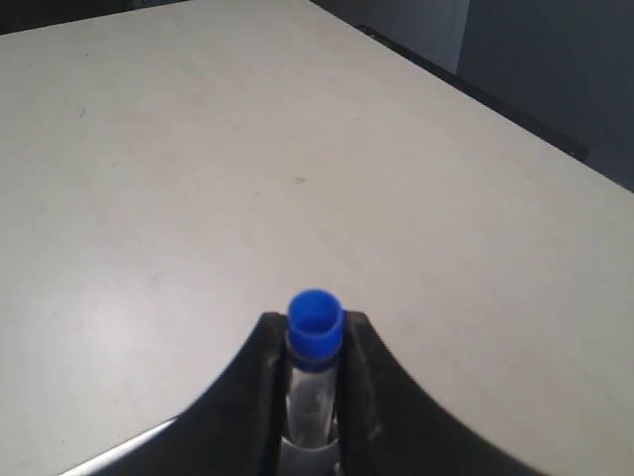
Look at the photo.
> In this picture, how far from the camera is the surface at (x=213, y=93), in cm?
46.3 cm from the camera.
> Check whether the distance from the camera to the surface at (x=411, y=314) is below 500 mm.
yes
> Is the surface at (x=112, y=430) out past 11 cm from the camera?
yes
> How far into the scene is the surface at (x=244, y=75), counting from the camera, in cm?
About 48.9 cm from the camera.
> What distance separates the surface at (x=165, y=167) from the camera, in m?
Around 0.376 m.
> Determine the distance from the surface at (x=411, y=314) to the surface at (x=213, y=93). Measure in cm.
Roughly 29.8 cm.
